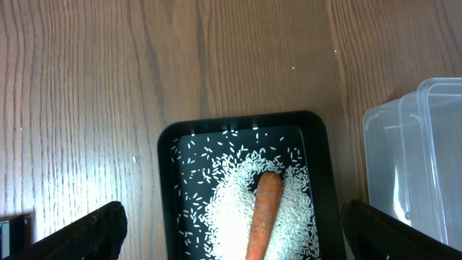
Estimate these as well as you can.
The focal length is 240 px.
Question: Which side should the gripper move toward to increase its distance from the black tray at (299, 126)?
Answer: left

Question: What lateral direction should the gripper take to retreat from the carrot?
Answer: left

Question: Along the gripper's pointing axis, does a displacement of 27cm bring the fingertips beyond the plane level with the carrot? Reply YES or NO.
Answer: YES.

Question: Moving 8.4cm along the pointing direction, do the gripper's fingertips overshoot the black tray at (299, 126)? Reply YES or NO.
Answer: NO.

